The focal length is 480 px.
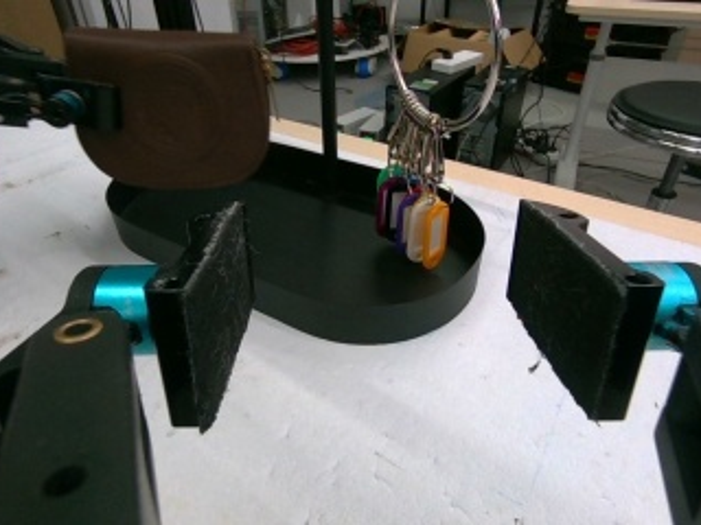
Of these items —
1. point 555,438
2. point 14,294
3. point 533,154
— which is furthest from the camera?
point 533,154

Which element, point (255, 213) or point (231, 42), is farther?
point (255, 213)

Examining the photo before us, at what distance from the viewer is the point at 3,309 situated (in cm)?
29.8

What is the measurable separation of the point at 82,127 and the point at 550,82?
2.87 m

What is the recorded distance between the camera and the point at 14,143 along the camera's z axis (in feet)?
1.68

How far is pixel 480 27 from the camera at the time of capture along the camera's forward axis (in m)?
2.55

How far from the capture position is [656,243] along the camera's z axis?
0.34 m

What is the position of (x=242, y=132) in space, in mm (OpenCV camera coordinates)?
(-61, -73, 267)

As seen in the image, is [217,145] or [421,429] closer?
[421,429]

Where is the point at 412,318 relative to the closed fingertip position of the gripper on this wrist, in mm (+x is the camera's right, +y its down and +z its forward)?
(27, 24, 148)

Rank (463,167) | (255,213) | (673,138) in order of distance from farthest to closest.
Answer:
1. (673,138)
2. (463,167)
3. (255,213)

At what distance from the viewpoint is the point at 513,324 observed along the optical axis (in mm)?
282

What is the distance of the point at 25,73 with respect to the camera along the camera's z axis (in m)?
0.26

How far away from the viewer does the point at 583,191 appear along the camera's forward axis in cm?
169.9

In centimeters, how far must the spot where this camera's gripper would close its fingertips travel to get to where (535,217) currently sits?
3.7

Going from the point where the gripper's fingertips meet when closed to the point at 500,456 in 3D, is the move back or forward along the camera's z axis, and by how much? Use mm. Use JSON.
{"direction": "forward", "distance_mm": 103}

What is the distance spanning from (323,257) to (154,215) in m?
0.15

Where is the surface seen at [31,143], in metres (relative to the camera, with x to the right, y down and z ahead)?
(-0.347, -0.130, 0.510)

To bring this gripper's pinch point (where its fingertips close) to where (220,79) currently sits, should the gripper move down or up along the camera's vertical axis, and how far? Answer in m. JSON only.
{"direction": "up", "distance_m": 0.103}

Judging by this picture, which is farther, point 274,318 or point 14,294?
point 14,294

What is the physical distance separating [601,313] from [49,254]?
374 millimetres

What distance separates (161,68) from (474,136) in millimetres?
1560

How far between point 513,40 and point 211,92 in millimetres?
2378

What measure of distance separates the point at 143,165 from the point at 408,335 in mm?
181

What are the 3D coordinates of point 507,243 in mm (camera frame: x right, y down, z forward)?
(114, -14, 347)

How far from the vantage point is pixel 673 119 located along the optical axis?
0.85 m

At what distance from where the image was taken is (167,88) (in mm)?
249
